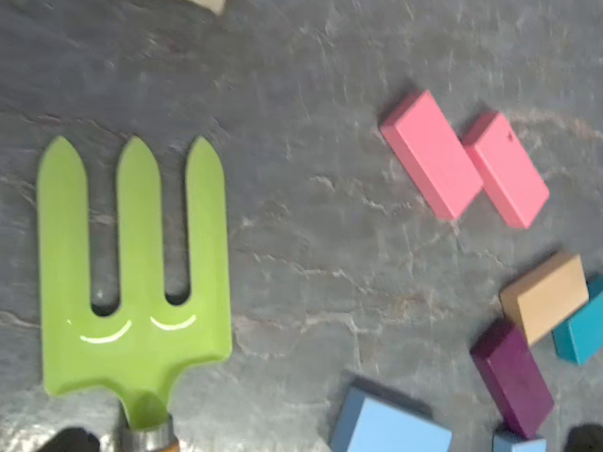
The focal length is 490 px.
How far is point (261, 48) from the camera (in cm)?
22.2
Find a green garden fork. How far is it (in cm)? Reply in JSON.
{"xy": [128, 350], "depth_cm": 18.9}
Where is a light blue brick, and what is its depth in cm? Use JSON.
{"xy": [384, 438], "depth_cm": 23.5}
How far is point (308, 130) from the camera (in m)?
0.233
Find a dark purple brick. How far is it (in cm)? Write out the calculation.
Pixel: (501, 353)
Edge pixels: (489, 328), (540, 427)
Span in pixels = √((540 − 489)² + (427 − 328)²) = 111 px
Physical span ≈ 6.3 cm
Distance = focal length × physical span / span in pixels = 490 × 6.3 / 111 = 27.8 cm
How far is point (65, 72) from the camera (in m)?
0.185
